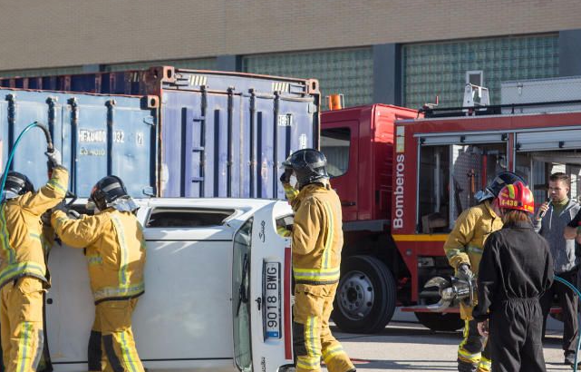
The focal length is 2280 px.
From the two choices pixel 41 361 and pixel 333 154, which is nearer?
pixel 41 361

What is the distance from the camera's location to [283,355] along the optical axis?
54.2 feet

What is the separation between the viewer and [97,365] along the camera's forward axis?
1677 centimetres

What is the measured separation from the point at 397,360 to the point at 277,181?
4.04m

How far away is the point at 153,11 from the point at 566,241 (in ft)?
111

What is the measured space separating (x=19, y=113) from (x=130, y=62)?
34922mm

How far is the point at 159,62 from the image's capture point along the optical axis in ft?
184

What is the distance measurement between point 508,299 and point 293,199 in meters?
3.92

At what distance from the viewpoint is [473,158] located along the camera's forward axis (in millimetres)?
28362

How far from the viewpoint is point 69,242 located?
16.2m

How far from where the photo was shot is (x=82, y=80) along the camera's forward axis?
1014 inches

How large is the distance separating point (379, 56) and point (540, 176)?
21.7 meters

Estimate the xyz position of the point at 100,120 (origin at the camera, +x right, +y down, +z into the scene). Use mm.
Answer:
(-1939, -669, 23257)

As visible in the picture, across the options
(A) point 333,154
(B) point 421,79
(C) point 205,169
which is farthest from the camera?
(B) point 421,79

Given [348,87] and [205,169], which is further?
[348,87]

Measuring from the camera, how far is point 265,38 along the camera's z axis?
5257 cm

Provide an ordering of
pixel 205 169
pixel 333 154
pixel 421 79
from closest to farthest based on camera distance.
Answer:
pixel 205 169 → pixel 333 154 → pixel 421 79

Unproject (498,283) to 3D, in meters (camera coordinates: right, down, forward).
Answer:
(1.30, 0.61, 14.26)

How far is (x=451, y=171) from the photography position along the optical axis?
28.4m

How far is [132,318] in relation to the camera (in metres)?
17.1

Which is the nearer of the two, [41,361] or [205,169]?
[41,361]

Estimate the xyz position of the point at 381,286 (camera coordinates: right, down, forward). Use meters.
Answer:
(1.13, 1.25, 28.39)

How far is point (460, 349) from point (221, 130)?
786 cm
